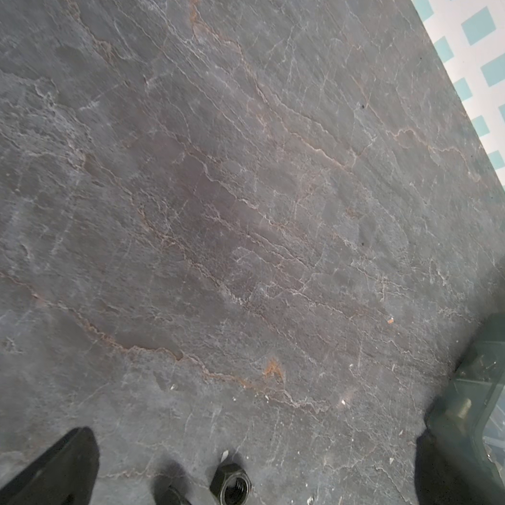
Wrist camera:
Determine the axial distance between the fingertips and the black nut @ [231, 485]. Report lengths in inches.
Around 2 in.
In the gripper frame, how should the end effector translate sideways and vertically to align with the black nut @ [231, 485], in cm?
1 cm to the left / 11 cm down.
